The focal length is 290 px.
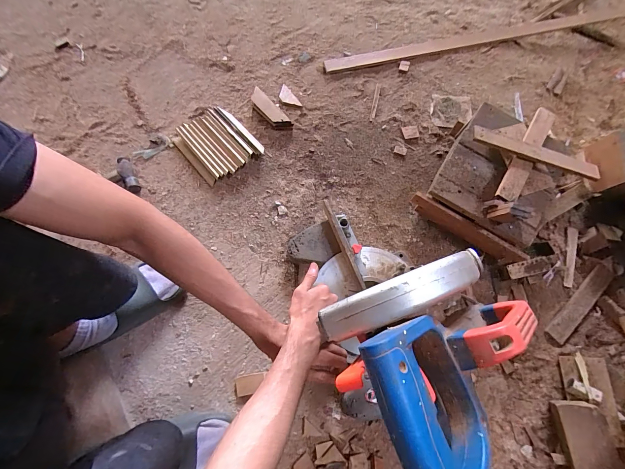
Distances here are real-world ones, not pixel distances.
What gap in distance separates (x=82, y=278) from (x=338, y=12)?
0.954 metres

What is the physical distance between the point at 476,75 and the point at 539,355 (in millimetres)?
699

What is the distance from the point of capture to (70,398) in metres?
0.511

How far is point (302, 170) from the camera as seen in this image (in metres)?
0.690

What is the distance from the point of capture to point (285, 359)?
15.17 inches

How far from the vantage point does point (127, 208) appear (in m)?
0.322

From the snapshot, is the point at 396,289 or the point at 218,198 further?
the point at 218,198

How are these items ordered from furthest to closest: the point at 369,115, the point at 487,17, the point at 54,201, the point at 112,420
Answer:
1. the point at 487,17
2. the point at 369,115
3. the point at 112,420
4. the point at 54,201

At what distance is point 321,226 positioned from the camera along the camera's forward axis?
0.605 metres

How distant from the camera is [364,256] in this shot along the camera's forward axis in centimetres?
58.7

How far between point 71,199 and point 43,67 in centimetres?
84.0

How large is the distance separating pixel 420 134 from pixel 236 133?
0.453 meters

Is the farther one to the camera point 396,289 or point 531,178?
point 531,178

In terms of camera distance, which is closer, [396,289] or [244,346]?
[396,289]

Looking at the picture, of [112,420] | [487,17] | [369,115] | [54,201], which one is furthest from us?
[487,17]

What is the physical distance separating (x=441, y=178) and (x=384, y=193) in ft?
0.430

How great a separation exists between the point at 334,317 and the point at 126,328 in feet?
1.507

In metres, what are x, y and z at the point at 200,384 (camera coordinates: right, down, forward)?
(-0.215, 0.287, 0.550)

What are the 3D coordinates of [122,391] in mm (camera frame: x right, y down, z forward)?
(-355, 294, 538)

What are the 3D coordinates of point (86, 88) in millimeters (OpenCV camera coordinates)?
(-609, -394, 774)

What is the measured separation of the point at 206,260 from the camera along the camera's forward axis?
39.2 cm

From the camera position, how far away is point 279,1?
90.4 centimetres

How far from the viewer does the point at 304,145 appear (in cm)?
71.3
